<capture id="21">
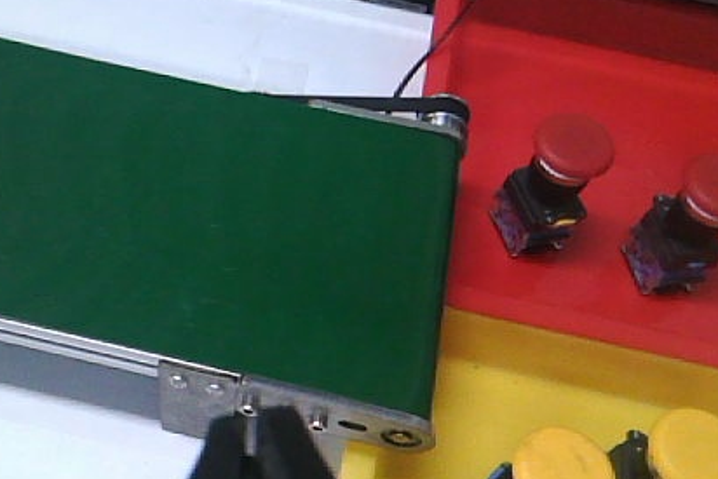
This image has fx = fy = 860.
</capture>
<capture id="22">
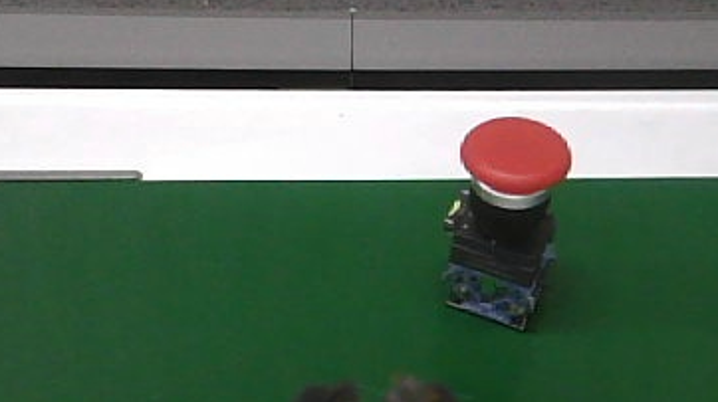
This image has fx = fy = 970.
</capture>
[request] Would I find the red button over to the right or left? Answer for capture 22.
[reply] Right
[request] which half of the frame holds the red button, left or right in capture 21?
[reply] Right
